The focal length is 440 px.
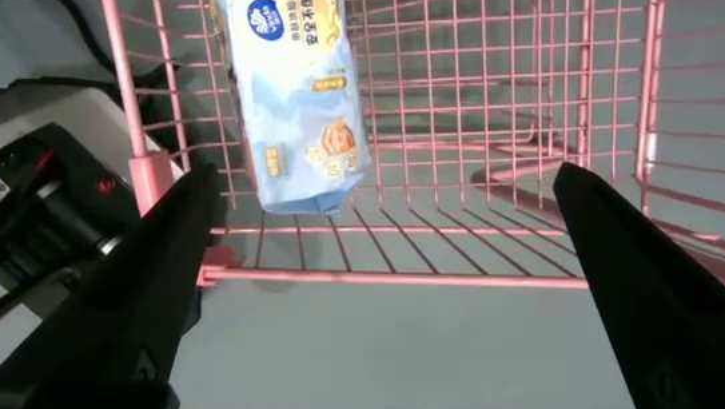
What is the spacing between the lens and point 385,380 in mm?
1158

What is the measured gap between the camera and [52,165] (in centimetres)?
76.3

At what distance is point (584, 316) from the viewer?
1.108 m

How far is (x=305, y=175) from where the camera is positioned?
0.883 feet

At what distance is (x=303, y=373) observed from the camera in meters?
1.144

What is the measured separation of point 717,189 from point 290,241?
39.10 inches

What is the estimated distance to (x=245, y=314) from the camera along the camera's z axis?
108.0cm

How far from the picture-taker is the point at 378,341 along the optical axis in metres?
1.118

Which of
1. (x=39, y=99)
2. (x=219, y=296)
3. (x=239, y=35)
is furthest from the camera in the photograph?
(x=219, y=296)

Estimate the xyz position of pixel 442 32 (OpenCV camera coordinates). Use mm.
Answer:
(164, -358, 908)

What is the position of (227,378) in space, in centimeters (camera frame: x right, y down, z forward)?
(-35.5, 45.4, 114.2)

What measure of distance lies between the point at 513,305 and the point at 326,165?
3.120 ft

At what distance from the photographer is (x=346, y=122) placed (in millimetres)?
268

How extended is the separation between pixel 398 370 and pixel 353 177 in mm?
987

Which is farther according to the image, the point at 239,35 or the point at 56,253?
the point at 56,253

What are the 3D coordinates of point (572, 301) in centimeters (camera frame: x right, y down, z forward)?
(50.9, 23.6, 109.2)

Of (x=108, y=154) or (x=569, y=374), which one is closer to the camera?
(x=108, y=154)

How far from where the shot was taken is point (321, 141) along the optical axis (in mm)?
266

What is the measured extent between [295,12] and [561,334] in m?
1.118

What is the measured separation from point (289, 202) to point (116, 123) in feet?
1.959

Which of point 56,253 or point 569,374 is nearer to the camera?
point 56,253

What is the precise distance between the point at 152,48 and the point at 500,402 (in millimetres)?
1215

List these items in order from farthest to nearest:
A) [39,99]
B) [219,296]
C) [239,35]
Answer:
[219,296]
[39,99]
[239,35]
